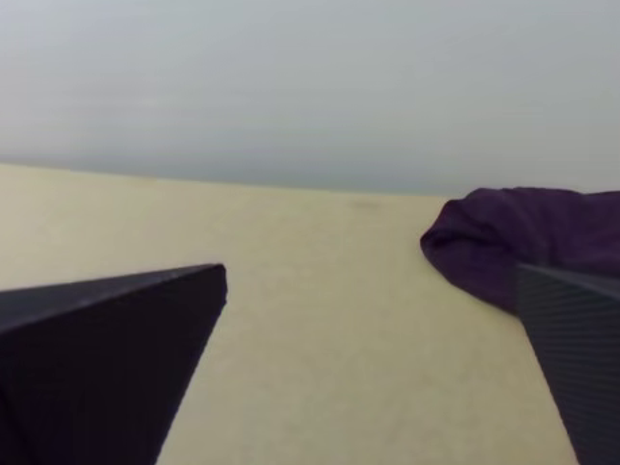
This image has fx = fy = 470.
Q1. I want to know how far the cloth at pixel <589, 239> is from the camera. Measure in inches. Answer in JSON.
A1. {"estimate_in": 13.7}

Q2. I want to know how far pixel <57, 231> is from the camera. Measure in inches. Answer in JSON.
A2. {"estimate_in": 18.1}

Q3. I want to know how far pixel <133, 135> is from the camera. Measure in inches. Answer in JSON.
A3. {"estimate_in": 25.3}

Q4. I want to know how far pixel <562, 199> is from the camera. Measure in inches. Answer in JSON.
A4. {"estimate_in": 15.4}

